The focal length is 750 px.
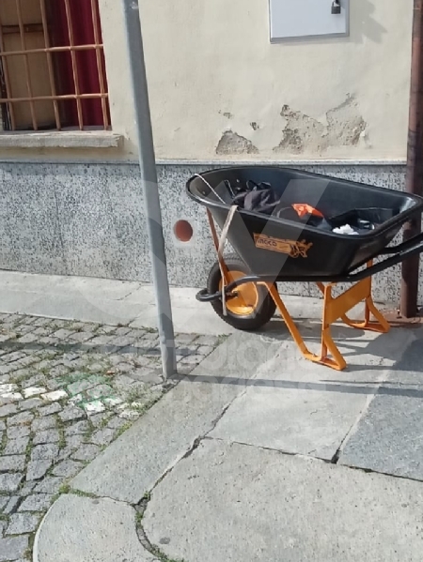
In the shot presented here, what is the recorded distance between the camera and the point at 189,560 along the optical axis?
275cm

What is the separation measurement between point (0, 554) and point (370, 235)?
2162 mm

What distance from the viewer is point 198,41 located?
16.9ft

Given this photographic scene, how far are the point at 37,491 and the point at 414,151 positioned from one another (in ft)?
9.26

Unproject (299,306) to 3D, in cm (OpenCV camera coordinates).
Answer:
(59, 17, 508)

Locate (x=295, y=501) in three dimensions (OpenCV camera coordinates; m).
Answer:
(0.34, 0.89, 3.02)

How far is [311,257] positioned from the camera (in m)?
3.83

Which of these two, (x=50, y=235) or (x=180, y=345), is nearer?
(x=180, y=345)

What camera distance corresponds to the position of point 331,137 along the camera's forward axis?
489cm

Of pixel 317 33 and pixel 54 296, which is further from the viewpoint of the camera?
pixel 54 296

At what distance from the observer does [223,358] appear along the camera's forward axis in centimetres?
440

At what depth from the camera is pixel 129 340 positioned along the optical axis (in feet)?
15.9

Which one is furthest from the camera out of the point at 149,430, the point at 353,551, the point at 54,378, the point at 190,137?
the point at 190,137

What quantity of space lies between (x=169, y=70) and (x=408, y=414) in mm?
3006

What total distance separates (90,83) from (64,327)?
2354mm

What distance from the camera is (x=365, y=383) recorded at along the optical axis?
392 cm

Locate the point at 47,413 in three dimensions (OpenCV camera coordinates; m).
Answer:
(-0.87, 0.71, 3.97)

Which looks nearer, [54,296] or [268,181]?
[268,181]

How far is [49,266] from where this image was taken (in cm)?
635

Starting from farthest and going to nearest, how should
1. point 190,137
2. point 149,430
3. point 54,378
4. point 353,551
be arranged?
1. point 190,137
2. point 54,378
3. point 149,430
4. point 353,551

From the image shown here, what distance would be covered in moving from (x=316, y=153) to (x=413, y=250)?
144 centimetres

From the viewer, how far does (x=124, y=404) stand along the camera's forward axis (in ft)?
13.1

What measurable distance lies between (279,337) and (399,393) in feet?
3.31
